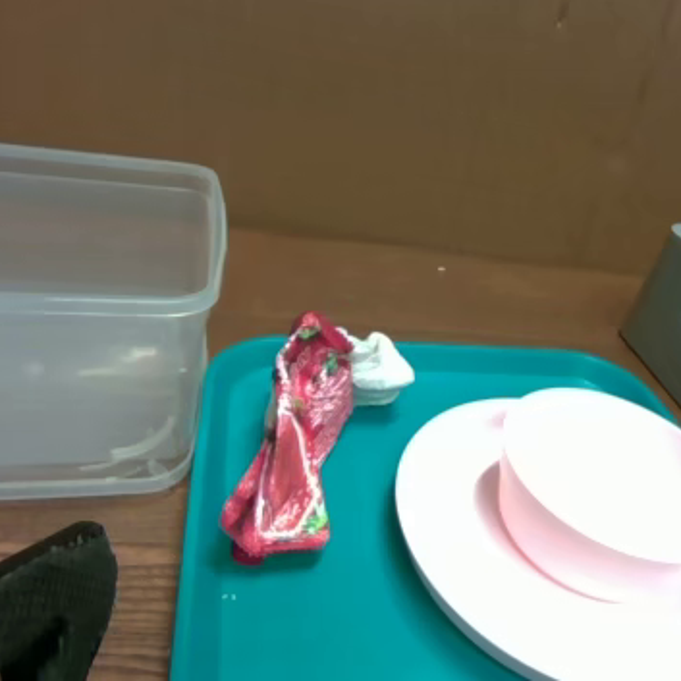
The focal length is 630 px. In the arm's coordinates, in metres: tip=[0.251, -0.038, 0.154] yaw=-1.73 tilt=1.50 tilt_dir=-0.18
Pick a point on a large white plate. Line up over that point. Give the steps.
Large white plate: at (463, 508)
Going straight down, the gripper lands: below the picture
Error right in the picture ≈ 0.058 m
Error up in the picture ≈ 0.167 m
Picture right, in the arm's axes = (cos(yaw), sin(yaw)) = (cos(-1.73), sin(-1.73)) = (-0.159, -0.987)
Picture up, in the arm's axes = (-sin(yaw), cos(yaw)) = (0.987, -0.159)
Move = error right × picture right + error up × picture up = 0.058 × (-0.159, -0.987) + 0.167 × (0.987, -0.159) = (0.156, -0.084) m
Goal = tip + move = (0.251, -0.038) + (0.156, -0.084) = (0.407, -0.122) m
Distance to move = √(0.156² + (-0.084)²) = 0.177 m
Lined up before the move (within 0.02 m)? 0.177 ≥ 0.02, so no
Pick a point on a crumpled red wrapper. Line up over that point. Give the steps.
Crumpled red wrapper: at (290, 460)
Going straight down, the gripper lands: below the picture
Error right in the picture ≈ -0.033 m
Error up in the picture ≈ 0.165 m
Picture right, in the arm's axes = (cos(yaw), sin(yaw)) = (cos(-1.73), sin(-1.73)) = (-0.159, -0.987)
Picture up, in the arm's axes = (-sin(yaw), cos(yaw)) = (0.987, -0.159)
Move = error right × picture right + error up × picture up = -0.033 × (-0.159, -0.987) + 0.165 × (0.987, -0.159) = (0.168, 0.006) m
Goal = tip + move = (0.251, -0.038) + (0.168, 0.006) = (0.419, -0.032) m
Distance to move = √(0.168² + 0.006²) = 0.168 m
Lined up before the move (within 0.02 m)? 0.168 ≥ 0.02, so no
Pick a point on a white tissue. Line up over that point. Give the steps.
White tissue: at (379, 365)
Going straight down, the gripper lands: below the picture
Error right in the picture ≈ 0.005 m
Error up in the picture ≈ 0.245 m
Picture right, in the arm's axes = (cos(yaw), sin(yaw)) = (cos(-1.73), sin(-1.73)) = (-0.159, -0.987)
Picture up, in the arm's axes = (-sin(yaw), cos(yaw)) = (0.987, -0.159)
Move = error right × picture right + error up × picture up = 0.005 × (-0.159, -0.987) + 0.245 × (0.987, -0.159) = (0.241, -0.044) m
Goal = tip + move = (0.251, -0.038) + (0.241, -0.044) = (0.492, -0.082) m
Distance to move = √(0.241² + (-0.044)²) = 0.245 m
Lined up before the move (within 0.02 m)? 0.245 ≥ 0.02, so no
